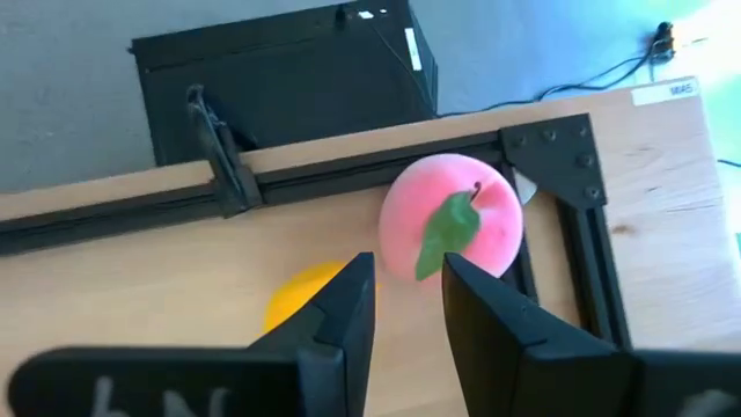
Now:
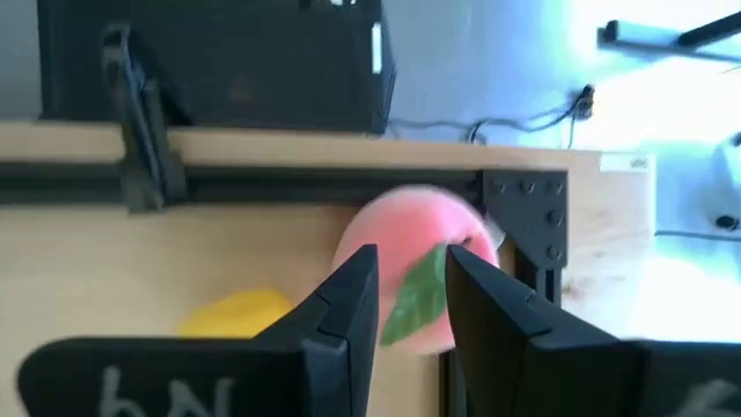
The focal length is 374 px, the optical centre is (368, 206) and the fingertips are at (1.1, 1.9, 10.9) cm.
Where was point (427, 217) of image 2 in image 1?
[442, 177]
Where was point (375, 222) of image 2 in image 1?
[400, 192]
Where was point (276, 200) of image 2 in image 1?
[328, 189]
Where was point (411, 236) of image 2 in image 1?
[429, 196]
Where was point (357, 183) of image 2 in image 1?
[392, 163]
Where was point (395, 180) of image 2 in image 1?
[423, 154]
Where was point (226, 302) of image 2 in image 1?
[297, 276]
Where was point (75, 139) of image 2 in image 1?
[180, 173]
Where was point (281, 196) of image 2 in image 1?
[332, 184]
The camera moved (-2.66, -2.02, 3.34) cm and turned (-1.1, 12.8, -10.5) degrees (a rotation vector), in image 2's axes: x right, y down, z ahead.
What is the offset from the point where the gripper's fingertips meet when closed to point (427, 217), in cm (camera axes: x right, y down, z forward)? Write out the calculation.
Same point in image 1: (442, 177)
Lens distortion: small
With the camera's turn undone = (442, 177) rotated by (1.1, -12.8, 10.5) degrees = (363, 177)
Parallax in x = 363 - 427 = -64 px
Pixels from centre = 363 - 368 = -5 px
Depth = (focal length * move right - pixels from centre * move ahead) / parallax = (374 * (-2.66) - (-5) * 3.34) / (-64) = (-994.84 - (-16.7)) / (-64) = -978.14 / (-64) = 15.3 cm
Right of the camera = (x - centre x) * depth / focal length = (427 - 368) * 15.3 / 374 = 2.4 cm
Down from the camera = (y - centre y) * depth / focal length = (217 - 206) * 15.3 / 374 = 0.5 cm
Offset = (right, down, depth) - fingertips = (2.4, 0.5, 15.3) - (1.1, 1.9, 10.9) = (1.3, -1.4, 4.4) cm
Between the fingers? no
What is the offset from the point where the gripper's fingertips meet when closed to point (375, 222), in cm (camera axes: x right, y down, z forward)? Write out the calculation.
Same point in image 1: (400, 192)
Lens distortion: small
With the camera's turn undone = (400, 192) rotated by (1.1, -12.8, 10.5) degrees = (319, 183)
Parallax in x = 319 - 375 = -56 px
Pixels from centre = 319 - 368 = -49 px
Depth = (focal length * move right - pixels from centre * move ahead) / parallax = (374 * (-2.66) - (-49) * 3.34) / (-56) = (-994.84 - (-163.66)) / (-56) = -831.18 / (-56) = 14.8 cm
Right of the camera = (x - centre x) * depth / focal length = (375 - 368) * 14.8 / 374 = 0.3 cm
Down from the camera = (y - centre y) * depth / focal length = (222 - 206) * 14.8 / 374 = 0.6 cm
Offset = (right, down, depth) - fingertips = (0.3, 0.6, 14.8) - (1.1, 1.9, 10.9) = (-0.8, -1.3, 3.9) cm
Between the fingers? no
